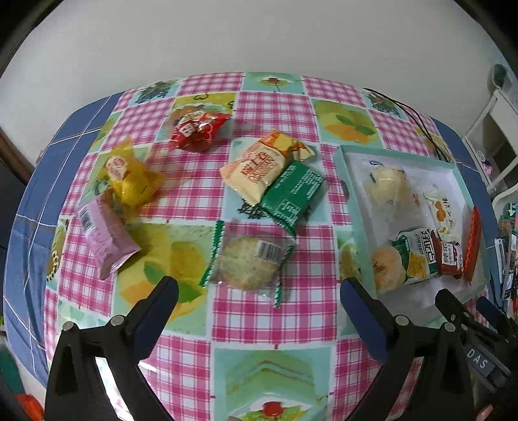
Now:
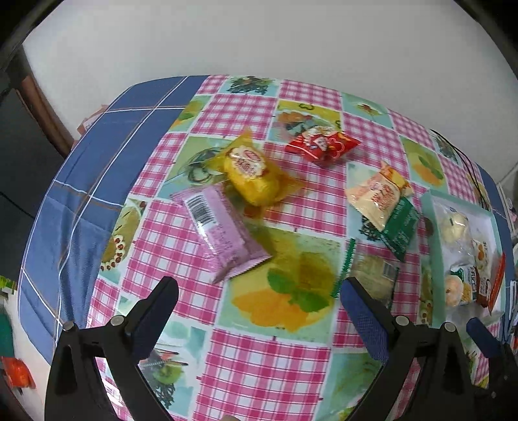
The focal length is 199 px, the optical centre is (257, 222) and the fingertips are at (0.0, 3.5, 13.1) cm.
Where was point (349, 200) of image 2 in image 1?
[223, 180]
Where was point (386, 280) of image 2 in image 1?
[263, 263]
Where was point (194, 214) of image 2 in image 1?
[82, 223]
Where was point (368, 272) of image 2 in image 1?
[236, 256]
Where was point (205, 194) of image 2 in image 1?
[89, 204]
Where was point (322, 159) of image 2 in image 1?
[189, 145]
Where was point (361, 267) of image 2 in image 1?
[226, 251]
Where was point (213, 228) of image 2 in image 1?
[92, 232]
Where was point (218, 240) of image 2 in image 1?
[95, 241]
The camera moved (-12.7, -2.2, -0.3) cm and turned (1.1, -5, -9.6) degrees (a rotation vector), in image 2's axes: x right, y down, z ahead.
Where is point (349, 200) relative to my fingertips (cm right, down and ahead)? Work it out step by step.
Same point in image 1: (223, 180)
Lens distortion: too large to triangulate
Estimated depth ~ 23.1 cm
Right of the camera ~ 11.5 cm
Down from the camera ~ -2.7 cm
Offset = (right, down, depth) - fingertips = (11.5, -2.7, 23.1) - (0.0, 3.5, 13.1) = (11.5, -6.2, 10.0) cm
Between the fingers? no
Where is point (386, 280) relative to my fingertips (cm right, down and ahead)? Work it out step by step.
Same point in image 1: (263, 263)
Lens distortion: too large to triangulate
Estimated depth ~ 17.9 cm
Right of the camera ~ 14.1 cm
Down from the camera ~ 6.4 cm
Offset = (right, down, depth) - fingertips = (14.1, 6.4, 17.9) - (0.0, 3.5, 13.1) = (14.1, 2.9, 4.8) cm
Between the fingers? no
